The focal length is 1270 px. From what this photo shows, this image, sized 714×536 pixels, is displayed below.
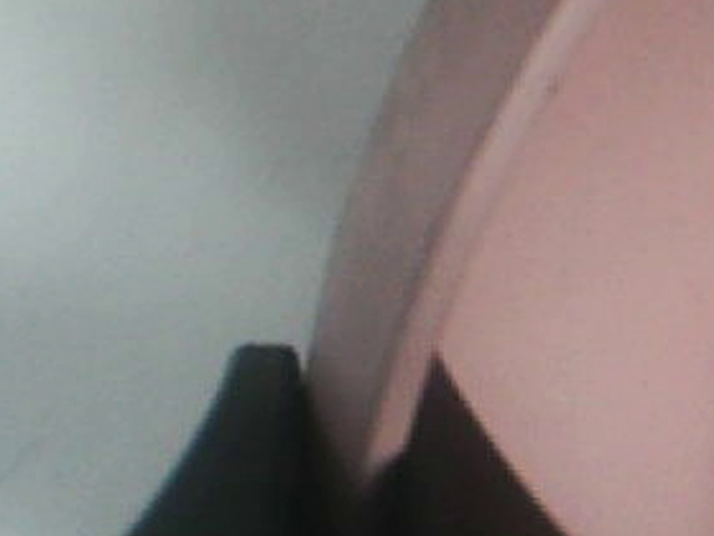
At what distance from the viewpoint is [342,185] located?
0.837ft

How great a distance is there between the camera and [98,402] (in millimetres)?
247

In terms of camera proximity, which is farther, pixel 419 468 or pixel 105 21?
pixel 105 21

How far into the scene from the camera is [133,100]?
0.732 ft

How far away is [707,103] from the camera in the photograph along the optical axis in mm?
126

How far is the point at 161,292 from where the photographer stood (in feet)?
0.80

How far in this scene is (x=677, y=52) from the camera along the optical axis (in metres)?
0.12

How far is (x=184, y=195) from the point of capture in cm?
23.7

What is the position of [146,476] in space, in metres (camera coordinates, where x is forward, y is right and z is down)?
(0.260, -0.042, 0.041)

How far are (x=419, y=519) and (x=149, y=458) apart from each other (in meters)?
0.18

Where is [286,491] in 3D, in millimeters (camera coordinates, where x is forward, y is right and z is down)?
(95, -5, 16)

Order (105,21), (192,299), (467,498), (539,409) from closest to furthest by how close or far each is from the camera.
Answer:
(467,498), (539,409), (105,21), (192,299)

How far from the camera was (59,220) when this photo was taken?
0.23m

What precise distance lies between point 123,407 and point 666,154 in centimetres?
15.1

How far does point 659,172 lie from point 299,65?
123mm

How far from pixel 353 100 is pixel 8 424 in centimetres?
8.8

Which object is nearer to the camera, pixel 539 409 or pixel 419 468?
pixel 419 468

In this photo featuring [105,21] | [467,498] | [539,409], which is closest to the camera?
[467,498]

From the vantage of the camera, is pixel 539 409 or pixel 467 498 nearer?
pixel 467 498

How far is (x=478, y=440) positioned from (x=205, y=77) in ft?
0.46

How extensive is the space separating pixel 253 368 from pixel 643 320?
4.3cm

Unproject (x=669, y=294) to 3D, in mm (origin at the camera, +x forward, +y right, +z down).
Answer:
(133, 32, 3)

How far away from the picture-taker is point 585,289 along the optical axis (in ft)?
0.41
